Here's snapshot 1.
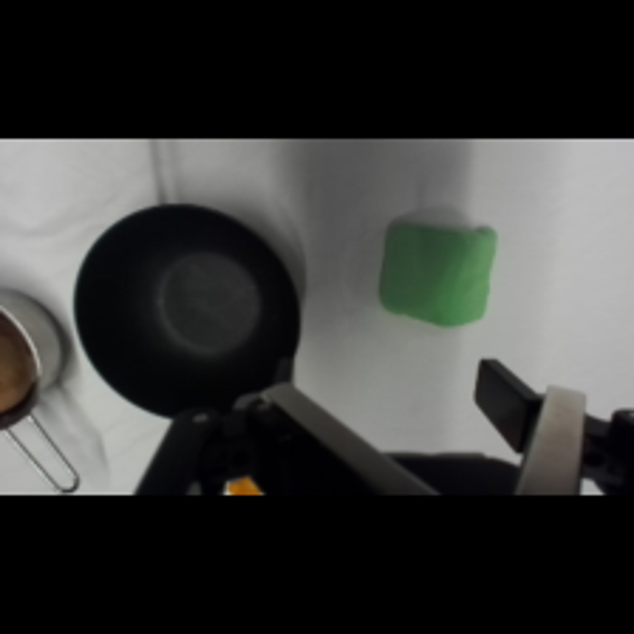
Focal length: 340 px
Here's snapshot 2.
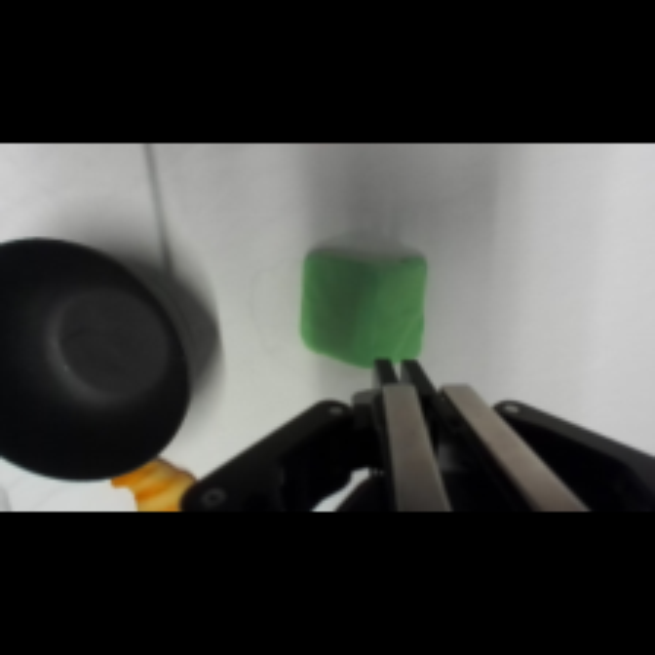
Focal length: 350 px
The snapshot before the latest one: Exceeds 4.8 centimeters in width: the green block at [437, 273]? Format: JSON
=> {"result": true}
